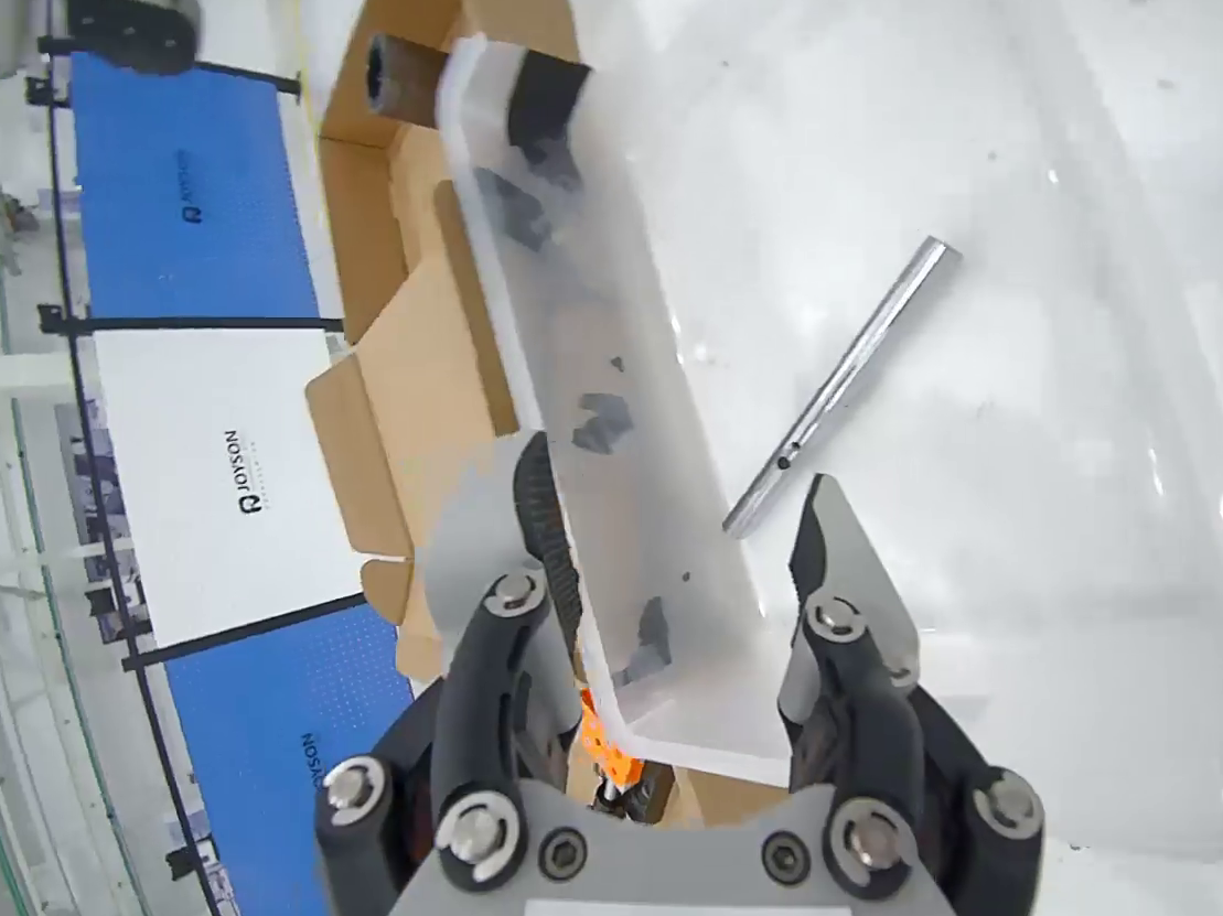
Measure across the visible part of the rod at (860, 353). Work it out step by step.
Physical size: about 15.2 cm
Opposite edges: (728, 532), (942, 243)
Size in pixels = sqrt((942 - 728)^2 + (532 - 243)^2) = 360 px
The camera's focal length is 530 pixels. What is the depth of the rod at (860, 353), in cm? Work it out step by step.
Depth = focal length * physical size / size in pixels = 530 * 15.2 / 360 = 22.4 cm
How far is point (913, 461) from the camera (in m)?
0.203
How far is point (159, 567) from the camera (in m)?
2.017
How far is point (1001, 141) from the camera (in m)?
0.167
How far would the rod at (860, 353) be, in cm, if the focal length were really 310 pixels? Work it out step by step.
Depth = focal length * physical size / size in pixels = 310 * 15.2 / 360 = 13.1 cm
